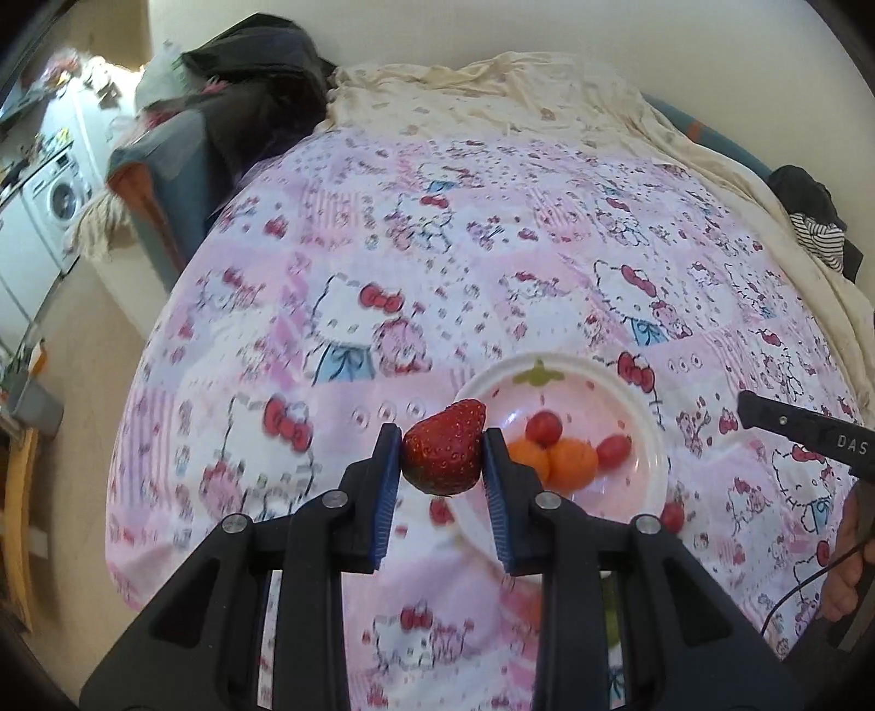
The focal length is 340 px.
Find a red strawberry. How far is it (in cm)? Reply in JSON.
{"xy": [444, 449], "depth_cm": 10.8}
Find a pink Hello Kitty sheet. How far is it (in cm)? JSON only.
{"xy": [438, 246], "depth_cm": 39.3}
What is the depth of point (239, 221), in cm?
31.5
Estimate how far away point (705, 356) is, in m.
0.309
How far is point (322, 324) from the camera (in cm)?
30.2
